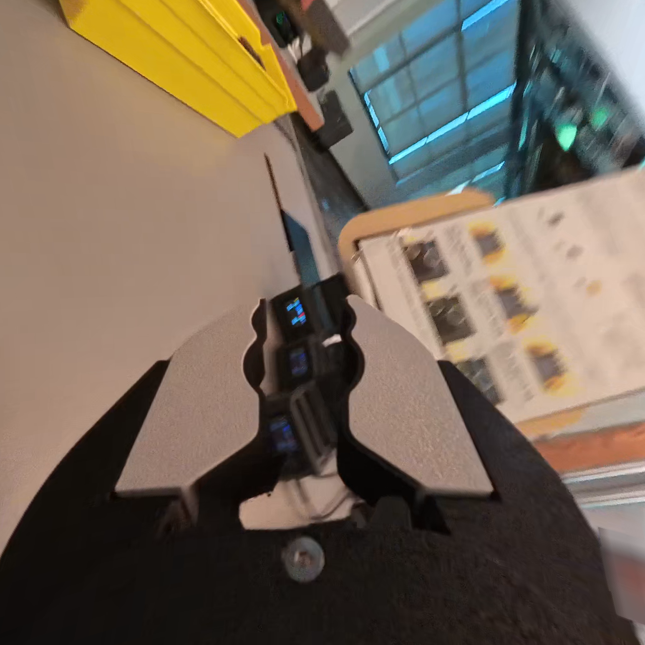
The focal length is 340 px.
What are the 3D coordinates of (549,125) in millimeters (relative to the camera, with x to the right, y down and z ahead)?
(2935, -2572, 4583)

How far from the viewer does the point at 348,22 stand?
3.541 meters

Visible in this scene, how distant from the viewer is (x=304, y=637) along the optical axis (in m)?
0.042

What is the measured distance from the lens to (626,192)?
50.9 cm

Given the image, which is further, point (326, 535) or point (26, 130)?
point (26, 130)

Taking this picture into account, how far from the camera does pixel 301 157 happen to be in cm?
352.9

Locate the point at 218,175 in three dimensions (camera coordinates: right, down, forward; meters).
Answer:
(-0.136, -0.191, 0.428)

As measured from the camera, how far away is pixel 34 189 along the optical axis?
0.202m

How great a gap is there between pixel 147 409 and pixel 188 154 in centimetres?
39.1

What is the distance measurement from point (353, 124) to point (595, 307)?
206.60 inches

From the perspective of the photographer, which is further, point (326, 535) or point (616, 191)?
point (616, 191)

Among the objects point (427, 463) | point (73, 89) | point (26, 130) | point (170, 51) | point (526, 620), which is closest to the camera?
point (526, 620)

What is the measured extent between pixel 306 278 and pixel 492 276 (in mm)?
277

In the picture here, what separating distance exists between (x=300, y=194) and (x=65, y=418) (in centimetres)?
65.2

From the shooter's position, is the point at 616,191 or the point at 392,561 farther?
the point at 616,191

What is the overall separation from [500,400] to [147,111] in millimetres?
510

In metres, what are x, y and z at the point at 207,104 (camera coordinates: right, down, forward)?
(-0.151, -0.284, 0.430)

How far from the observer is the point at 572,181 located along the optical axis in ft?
15.653

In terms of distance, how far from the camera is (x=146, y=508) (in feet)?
0.190

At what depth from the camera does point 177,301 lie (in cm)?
28.0

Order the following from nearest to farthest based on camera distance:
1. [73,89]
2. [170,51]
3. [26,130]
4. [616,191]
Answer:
[26,130], [73,89], [170,51], [616,191]

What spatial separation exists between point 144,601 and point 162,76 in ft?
1.542

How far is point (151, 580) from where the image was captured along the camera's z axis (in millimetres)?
46
